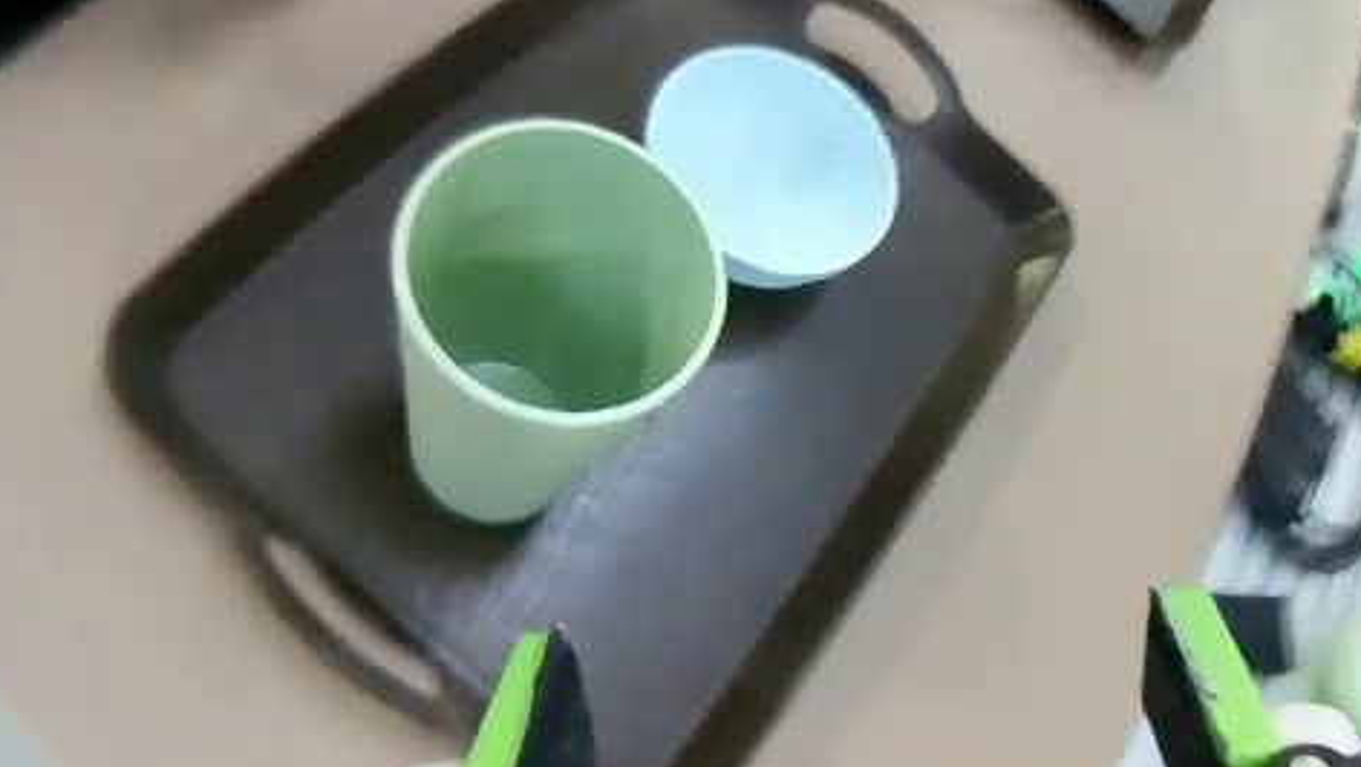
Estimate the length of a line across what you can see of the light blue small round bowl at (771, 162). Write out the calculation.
Physical size ≈ 11.4 cm
Opposite edges: (710, 50), (846, 267)
Size in the image = √((846 - 710)² + (267 - 50)²) = 256 px
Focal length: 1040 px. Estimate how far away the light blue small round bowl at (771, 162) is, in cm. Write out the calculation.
Depth = focal length · physical size / size in the image = 1040 · 11.4 / 256 = 46.3 cm
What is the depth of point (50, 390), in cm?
32.1
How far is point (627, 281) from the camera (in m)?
0.322
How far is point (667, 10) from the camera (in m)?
0.519
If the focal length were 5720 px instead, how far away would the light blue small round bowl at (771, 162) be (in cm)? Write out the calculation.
Depth = focal length · physical size / size in the image = 5720 · 11.4 / 256 = 254.7 cm
